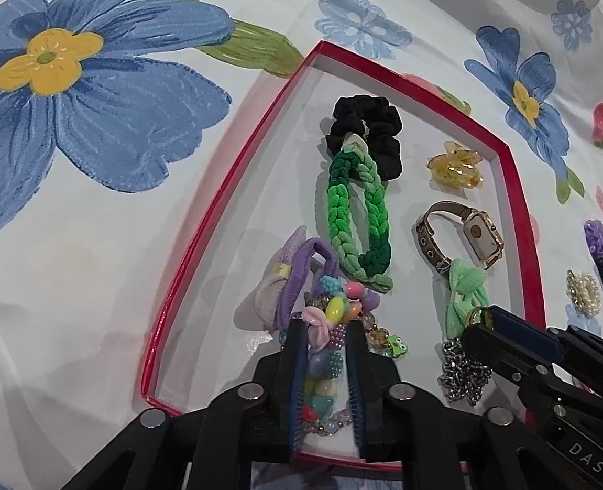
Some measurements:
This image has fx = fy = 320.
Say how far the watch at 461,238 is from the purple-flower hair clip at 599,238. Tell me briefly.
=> Estimated: 34.9 cm.
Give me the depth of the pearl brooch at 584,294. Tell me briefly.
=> 25.5 cm.
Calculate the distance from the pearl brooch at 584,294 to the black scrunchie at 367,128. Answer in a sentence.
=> My estimate is 30.5 cm.
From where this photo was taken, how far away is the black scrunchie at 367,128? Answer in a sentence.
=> I'd say 21.9 cm.
